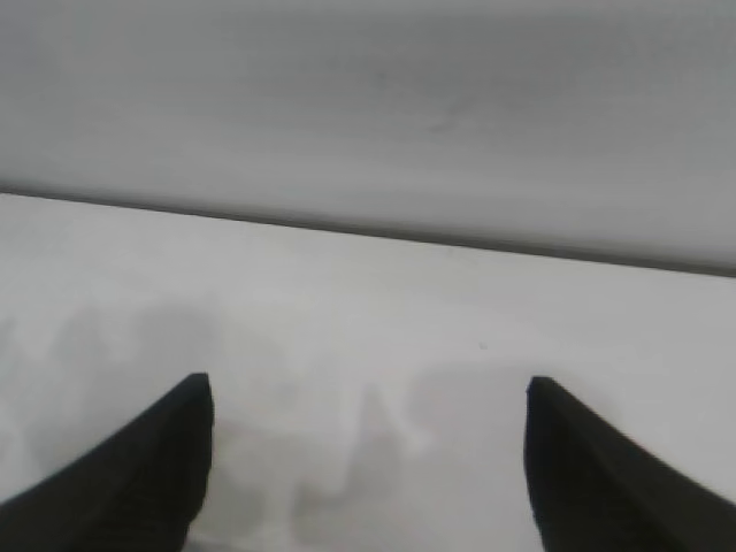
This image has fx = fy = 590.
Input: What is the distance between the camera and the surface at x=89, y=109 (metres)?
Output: 0.363 m.
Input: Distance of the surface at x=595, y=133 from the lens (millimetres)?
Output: 268 mm.
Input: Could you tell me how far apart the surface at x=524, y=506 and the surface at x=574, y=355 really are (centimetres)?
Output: 7.4 cm.
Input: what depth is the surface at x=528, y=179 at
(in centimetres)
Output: 30.7 cm.
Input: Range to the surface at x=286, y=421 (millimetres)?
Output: 314 mm.
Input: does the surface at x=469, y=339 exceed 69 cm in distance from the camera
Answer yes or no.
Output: No.
